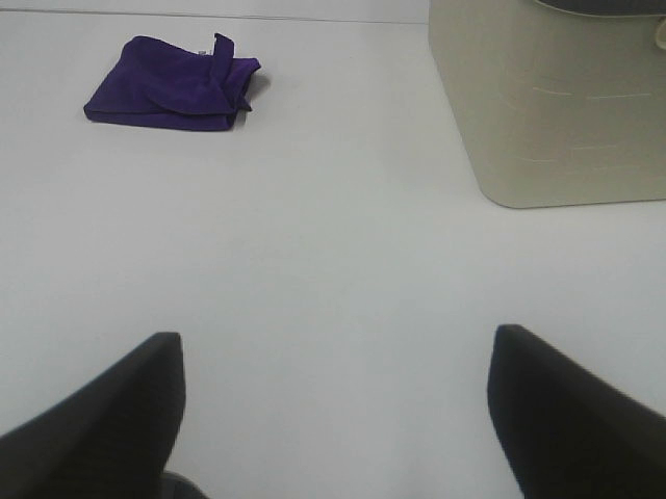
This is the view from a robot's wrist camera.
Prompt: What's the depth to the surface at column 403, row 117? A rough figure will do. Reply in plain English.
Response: 550 millimetres, roughly.

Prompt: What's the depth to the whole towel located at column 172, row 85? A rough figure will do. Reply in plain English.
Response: 557 millimetres, roughly.

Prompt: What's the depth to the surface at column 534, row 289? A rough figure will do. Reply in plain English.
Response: 413 millimetres, roughly.

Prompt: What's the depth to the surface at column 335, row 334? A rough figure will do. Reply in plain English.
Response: 386 millimetres, roughly.

